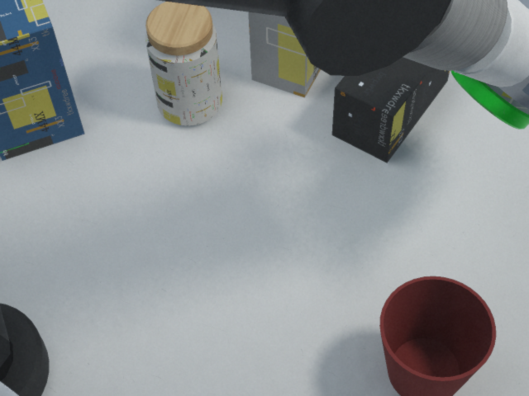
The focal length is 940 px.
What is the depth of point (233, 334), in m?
0.83
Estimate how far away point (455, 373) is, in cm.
80.3
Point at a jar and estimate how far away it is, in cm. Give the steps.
Location: (183, 63)
Opposite edges: (150, 66), (218, 59)
Size in pixels = √((218 - 150)² + (66 - 59)²) = 68 px
Physical size ≈ 6.6 cm
Distance = focal length · physical size / size in pixels = 940 · 6.6 / 68 = 91.2 cm
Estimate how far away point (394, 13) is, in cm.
50.1
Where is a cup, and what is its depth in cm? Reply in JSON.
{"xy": [435, 336], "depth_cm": 81.6}
